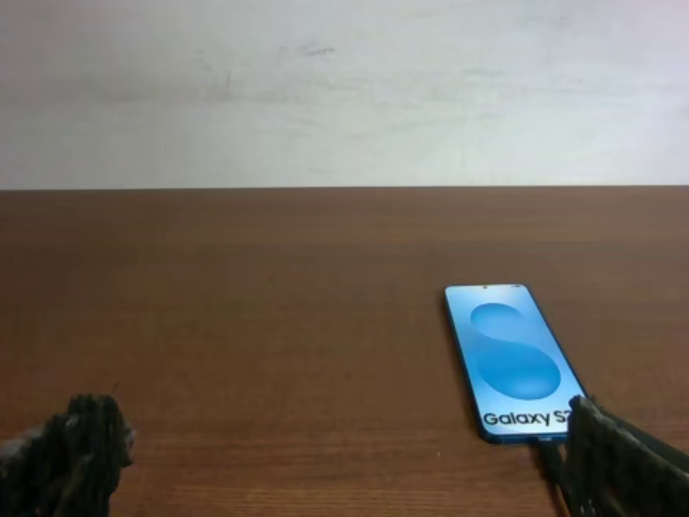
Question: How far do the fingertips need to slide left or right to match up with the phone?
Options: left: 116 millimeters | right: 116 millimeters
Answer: right: 116 millimeters

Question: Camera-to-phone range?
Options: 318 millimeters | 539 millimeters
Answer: 318 millimeters

